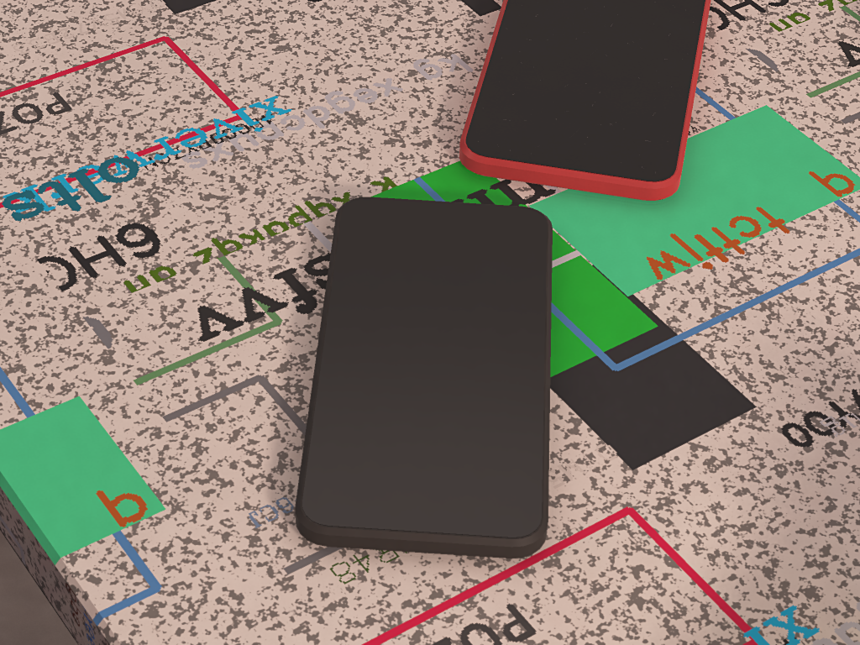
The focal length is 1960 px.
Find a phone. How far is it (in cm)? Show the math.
Location: (432, 381)
Opposite edges: (314, 369), (549, 384)
Span in pixels = √((549 − 314)² + (384 − 369)²) = 235 px
Physical span ≈ 7.1 cm
Distance from the camera = focal length × physical span / span in pixels = 1960 × 7.1 / 235 = 59.2 cm
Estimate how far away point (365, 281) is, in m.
0.623
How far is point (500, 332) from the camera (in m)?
0.608
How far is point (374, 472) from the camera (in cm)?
56.4
